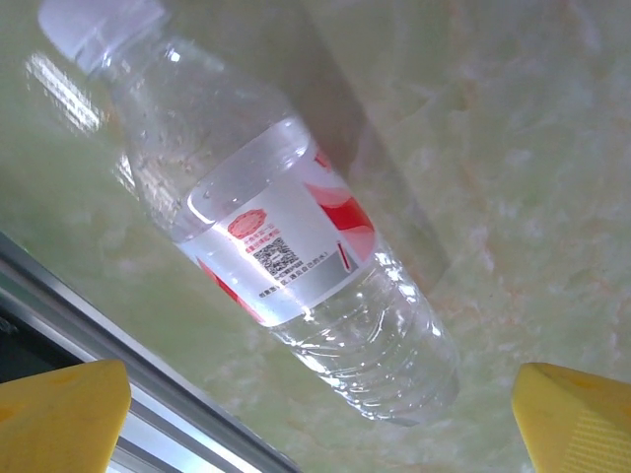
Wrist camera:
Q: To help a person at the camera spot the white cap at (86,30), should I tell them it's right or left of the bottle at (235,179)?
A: left
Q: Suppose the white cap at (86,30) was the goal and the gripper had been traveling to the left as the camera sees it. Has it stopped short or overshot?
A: stopped short
